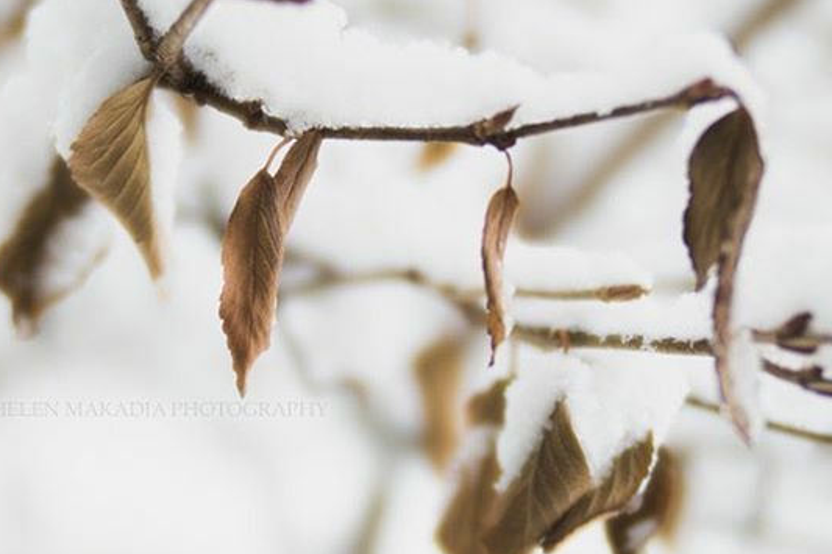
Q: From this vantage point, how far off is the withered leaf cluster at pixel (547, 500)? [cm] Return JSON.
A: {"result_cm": 23.5}
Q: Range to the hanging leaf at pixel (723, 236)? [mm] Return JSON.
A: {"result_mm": 192}
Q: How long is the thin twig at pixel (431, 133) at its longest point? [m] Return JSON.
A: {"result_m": 0.123}
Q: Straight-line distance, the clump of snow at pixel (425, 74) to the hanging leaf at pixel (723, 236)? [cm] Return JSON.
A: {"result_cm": 7.3}
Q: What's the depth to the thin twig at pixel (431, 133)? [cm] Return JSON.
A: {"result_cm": 21.1}
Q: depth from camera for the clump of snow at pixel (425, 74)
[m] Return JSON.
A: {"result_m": 0.224}
